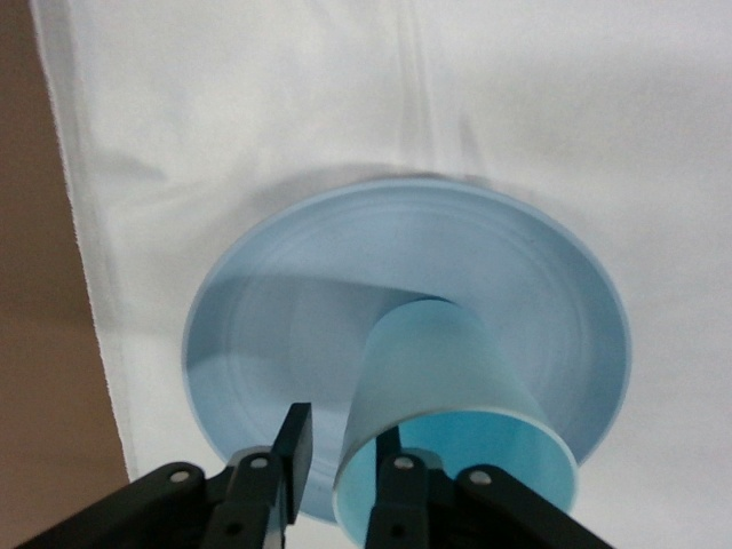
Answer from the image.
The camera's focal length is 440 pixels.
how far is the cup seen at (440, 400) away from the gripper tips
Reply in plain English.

Straight-line range from the fingertips to the cup seen at (440, 400): 57 millimetres.

